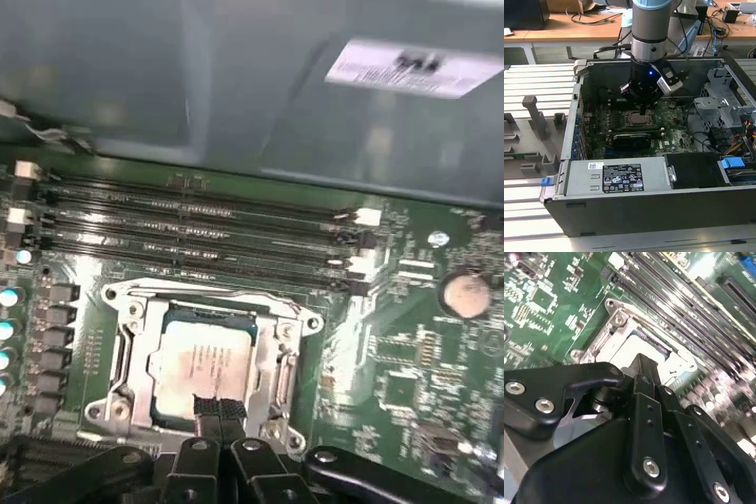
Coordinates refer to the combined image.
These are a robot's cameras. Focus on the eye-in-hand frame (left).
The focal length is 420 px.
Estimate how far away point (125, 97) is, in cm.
12.8
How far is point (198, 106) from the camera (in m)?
0.125
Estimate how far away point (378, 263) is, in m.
0.196
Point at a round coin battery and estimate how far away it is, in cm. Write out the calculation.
Location: (466, 295)
Endpoints: (450, 278), (484, 313)
Size in the image = √((484 - 450)² + (313 - 278)²) = 49 px
True size ≈ 2.2 cm
Depth = focal length × true size / size in the image = 420 × 2.2 / 49 = 18.9 cm
